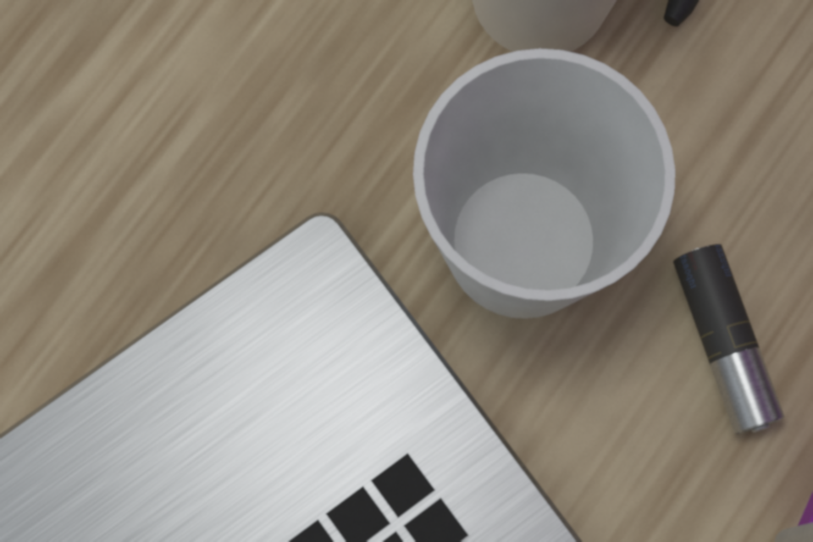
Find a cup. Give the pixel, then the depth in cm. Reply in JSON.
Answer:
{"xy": [542, 179], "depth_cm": 55.8}

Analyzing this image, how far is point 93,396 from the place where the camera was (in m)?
0.532

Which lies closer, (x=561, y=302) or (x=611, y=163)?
(x=561, y=302)

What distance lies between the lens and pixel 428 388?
0.533 m

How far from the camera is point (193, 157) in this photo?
0.564m

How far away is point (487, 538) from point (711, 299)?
11.4 centimetres

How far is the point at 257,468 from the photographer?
1.728 ft

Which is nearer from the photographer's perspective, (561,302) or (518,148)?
(561,302)

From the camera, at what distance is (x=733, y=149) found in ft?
1.852

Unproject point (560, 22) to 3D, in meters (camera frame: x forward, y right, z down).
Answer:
(0.527, 0.053, -0.086)

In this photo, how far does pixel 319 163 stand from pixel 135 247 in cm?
7.4

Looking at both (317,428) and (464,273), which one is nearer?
(464,273)

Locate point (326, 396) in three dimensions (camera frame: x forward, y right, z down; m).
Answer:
(0.532, -0.028, 0.044)

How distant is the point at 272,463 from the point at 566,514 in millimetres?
104

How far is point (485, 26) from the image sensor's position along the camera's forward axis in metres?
0.569

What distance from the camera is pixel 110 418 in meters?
0.531

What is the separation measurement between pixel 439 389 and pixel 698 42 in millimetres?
165

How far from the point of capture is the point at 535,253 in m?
0.552
